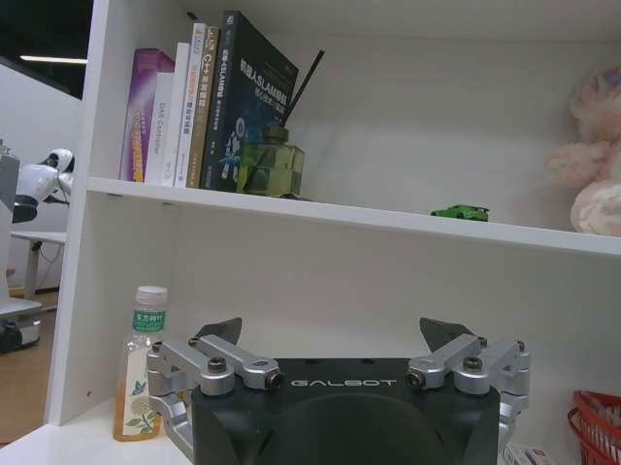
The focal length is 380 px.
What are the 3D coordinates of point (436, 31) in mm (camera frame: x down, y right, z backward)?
(-341, 209, -630)

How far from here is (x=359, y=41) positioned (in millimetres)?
679

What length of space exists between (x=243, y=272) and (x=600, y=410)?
62.8 centimetres

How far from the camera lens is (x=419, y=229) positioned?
1.401 feet

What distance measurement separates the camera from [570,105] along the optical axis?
23.31 inches

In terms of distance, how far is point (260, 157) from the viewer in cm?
58.1

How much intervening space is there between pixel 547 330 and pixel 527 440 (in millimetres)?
183

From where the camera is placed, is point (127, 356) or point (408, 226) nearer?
point (408, 226)

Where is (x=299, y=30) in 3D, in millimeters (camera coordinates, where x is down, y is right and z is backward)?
(-374, -20, -689)

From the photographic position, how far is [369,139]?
0.68 metres

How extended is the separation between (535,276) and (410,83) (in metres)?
0.39

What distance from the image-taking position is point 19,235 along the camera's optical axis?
10.189ft

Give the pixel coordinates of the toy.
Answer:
(461, 212)

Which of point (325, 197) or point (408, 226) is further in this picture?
point (325, 197)

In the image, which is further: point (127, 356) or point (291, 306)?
point (291, 306)

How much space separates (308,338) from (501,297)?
1.110 feet

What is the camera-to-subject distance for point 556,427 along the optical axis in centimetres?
61.3

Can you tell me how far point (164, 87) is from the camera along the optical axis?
557 mm
